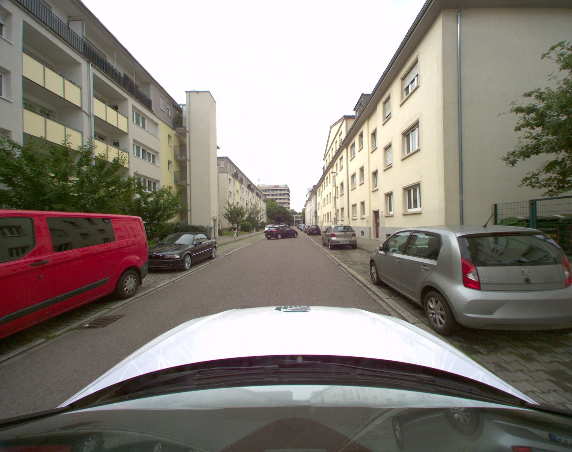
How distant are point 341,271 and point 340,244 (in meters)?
6.37

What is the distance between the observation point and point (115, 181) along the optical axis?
10134 millimetres

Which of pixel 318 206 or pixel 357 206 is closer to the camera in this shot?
pixel 357 206

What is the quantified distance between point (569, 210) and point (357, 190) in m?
13.2

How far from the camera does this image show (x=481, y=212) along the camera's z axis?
8812 millimetres

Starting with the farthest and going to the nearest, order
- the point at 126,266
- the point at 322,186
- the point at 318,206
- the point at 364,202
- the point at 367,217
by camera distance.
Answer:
the point at 318,206 > the point at 322,186 > the point at 364,202 > the point at 367,217 > the point at 126,266

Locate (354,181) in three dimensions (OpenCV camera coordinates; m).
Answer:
(6.70, -4.38, 22.12)

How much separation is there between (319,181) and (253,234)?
18414 millimetres

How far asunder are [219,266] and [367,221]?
1335 centimetres

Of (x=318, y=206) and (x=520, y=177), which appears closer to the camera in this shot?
(x=520, y=177)

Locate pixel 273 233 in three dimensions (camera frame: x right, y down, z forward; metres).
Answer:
(-1.70, 0.94, 22.70)

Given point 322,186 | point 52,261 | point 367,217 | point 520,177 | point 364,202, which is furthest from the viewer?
point 322,186

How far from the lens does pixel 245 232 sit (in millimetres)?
36008

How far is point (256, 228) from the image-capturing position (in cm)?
4740

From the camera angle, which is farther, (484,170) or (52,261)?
(484,170)

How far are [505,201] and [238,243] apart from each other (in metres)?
16.8

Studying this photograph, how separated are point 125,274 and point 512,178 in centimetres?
1385

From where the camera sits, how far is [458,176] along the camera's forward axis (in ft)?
29.0

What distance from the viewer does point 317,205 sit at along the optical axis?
5330 cm

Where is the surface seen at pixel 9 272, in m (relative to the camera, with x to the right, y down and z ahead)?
(-3.64, 0.62, 2.78)

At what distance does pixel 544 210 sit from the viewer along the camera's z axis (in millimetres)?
8786

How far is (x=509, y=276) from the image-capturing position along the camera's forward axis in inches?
101

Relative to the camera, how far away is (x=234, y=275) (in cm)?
665
